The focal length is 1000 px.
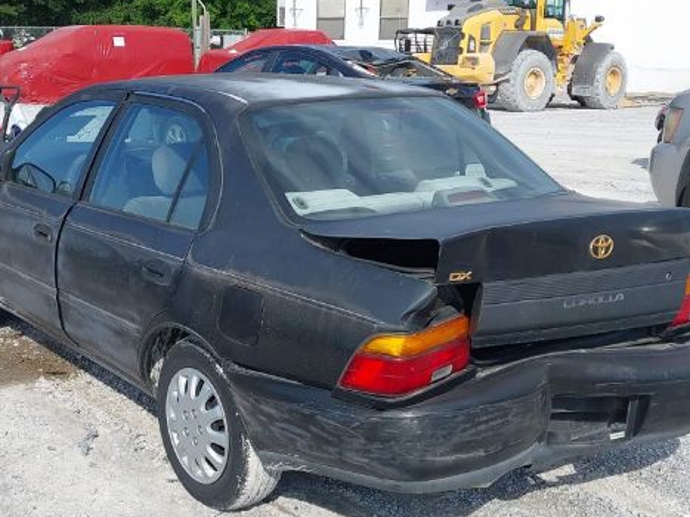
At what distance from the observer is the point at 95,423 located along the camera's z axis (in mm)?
4524

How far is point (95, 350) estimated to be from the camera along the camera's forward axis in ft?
14.2

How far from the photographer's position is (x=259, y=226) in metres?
3.47

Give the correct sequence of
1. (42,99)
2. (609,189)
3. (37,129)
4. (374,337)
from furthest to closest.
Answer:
(42,99) > (609,189) > (37,129) > (374,337)

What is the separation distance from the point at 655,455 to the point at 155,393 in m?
2.14

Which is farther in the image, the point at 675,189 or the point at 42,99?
the point at 42,99

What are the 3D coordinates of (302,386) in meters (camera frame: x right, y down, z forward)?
(-0.14, 0.41, 3.18)

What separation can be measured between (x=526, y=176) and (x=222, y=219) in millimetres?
1358

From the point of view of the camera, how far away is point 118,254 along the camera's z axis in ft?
13.1

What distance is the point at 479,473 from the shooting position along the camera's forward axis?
313 cm

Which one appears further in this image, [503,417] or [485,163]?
[485,163]

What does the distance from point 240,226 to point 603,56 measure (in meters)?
22.6

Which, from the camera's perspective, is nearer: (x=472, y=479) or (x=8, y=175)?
(x=472, y=479)

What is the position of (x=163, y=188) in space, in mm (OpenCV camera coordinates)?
(-729, -281, 3985)

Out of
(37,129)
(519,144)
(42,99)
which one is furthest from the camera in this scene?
(42,99)

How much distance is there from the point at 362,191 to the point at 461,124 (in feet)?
2.81

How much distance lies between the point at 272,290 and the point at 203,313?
0.38 meters

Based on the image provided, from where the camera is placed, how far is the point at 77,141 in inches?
183

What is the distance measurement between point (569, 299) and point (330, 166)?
41.0 inches

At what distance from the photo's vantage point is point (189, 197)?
12.5 feet

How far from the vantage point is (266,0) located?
5006 cm

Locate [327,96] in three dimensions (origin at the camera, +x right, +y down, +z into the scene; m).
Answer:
(-0.08, -0.66, 4.13)

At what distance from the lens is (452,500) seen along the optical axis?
385 centimetres
